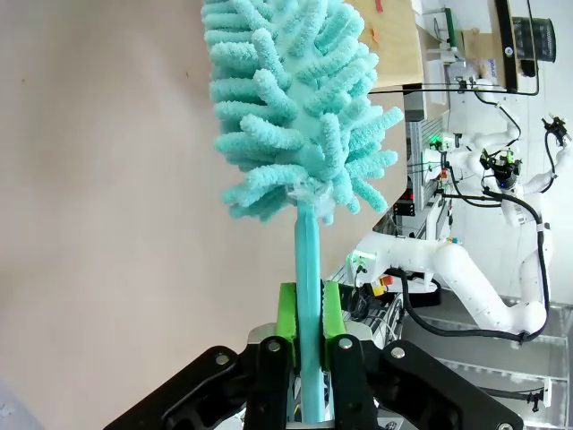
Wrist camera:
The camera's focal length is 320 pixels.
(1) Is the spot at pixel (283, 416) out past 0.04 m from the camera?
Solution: yes
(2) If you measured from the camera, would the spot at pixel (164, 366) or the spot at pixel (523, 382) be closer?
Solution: The spot at pixel (164, 366), I think.
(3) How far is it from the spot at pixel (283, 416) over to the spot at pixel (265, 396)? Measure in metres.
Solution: Somewhere around 0.01 m.
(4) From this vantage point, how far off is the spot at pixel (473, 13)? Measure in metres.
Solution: Its depth is about 2.44 m.
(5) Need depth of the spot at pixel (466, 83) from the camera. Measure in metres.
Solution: 2.11 m or so.
